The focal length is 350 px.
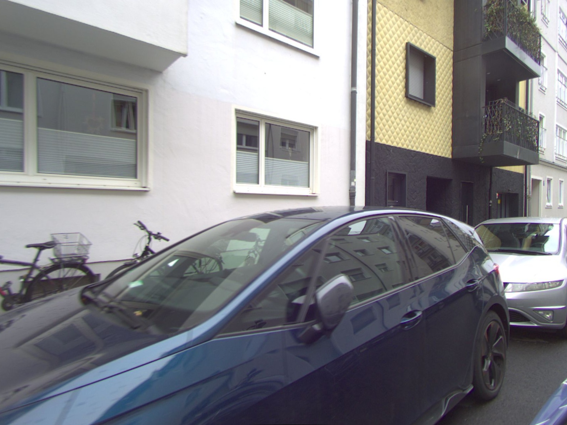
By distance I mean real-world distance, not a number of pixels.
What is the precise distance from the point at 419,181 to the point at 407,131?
138 cm

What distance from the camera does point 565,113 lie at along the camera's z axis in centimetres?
1923

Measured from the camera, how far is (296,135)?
9235 millimetres

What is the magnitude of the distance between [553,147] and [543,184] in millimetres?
2340

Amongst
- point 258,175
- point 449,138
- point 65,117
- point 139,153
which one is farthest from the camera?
point 449,138

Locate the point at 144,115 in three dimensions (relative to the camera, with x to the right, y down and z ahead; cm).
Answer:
(-195, -132, 498)

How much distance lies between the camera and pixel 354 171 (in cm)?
761

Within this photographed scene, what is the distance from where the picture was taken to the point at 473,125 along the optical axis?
33.9 feet

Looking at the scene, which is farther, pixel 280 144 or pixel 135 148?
pixel 280 144

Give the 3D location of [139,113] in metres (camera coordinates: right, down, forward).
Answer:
(-2.02, -1.34, 4.98)

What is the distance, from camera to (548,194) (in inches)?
693

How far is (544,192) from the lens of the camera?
17150mm

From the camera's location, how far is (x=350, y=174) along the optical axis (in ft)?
25.4

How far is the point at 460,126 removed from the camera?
11.0m

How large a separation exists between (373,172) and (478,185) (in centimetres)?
609

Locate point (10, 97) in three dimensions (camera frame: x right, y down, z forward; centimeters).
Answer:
(-478, -195, 626)

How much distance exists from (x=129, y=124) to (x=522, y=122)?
11.1m

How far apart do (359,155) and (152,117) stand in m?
4.61

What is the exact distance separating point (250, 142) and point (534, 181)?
1533 centimetres

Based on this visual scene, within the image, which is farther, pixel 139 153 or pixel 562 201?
pixel 562 201

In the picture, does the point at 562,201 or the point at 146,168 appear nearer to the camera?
the point at 146,168

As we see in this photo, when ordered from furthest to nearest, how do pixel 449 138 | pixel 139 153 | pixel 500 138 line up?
1. pixel 449 138
2. pixel 500 138
3. pixel 139 153

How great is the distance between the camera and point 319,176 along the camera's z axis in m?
7.18
